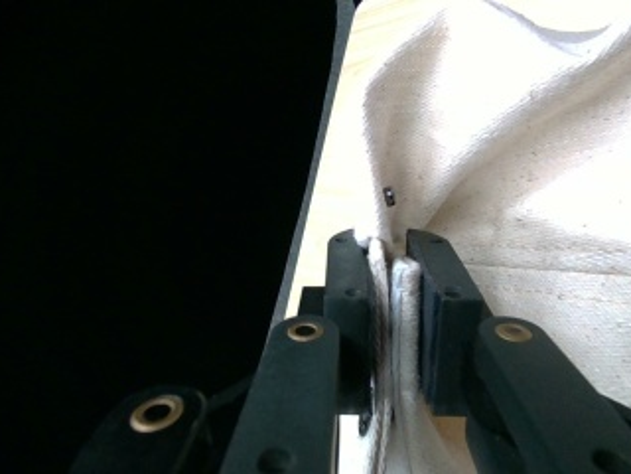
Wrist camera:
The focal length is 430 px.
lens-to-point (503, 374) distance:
6.0 centimeters
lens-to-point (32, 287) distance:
96.9 centimeters
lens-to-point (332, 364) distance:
6.5 centimeters
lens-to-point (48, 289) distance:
98.7 centimeters
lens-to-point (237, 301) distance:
127.1 centimeters
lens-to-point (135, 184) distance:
107.3 centimeters
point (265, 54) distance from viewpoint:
125.0 centimeters
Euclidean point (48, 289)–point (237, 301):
46.5 centimeters
